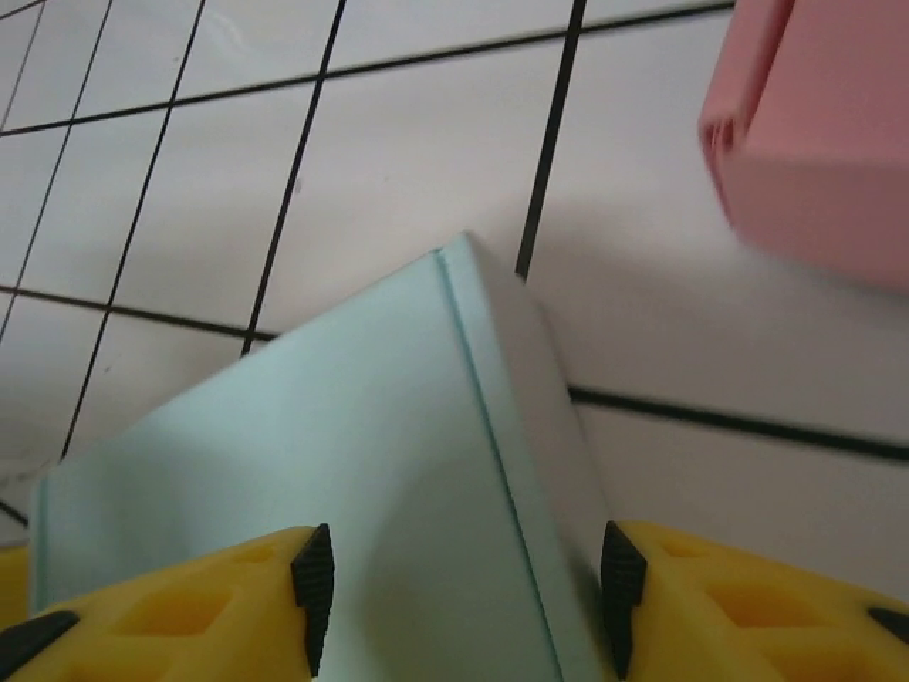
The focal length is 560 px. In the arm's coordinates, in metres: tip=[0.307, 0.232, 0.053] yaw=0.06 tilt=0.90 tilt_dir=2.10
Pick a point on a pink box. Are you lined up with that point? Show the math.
Pink box: at (824, 128)
Going straight down, the gripper lands at: (466, 554)
Gap right in the image ~ 0.062 m
Gap up in the image ~ 0.057 m
Image right, in the arm's axes = (cos(yaw), sin(yaw)) = (cos(0.06), sin(0.06)) = (0.998, 0.060)
Image up, in the arm's axes = (-sin(yaw), cos(yaw)) = (-0.060, 0.998)
Move = gap right * image right + gap up * image up = 0.062 * (0.998, 0.060) + 0.057 * (-0.060, 0.998) = (0.058, 0.061) m
Target = tip + move = (0.307, 0.232) + (0.058, 0.061) = (0.365, 0.293) m
Length of the move = sqrt(0.058**2 + 0.061**2) = 0.084 m
Lined up (within 0.02 m)? 0.084 >= 0.02, so no
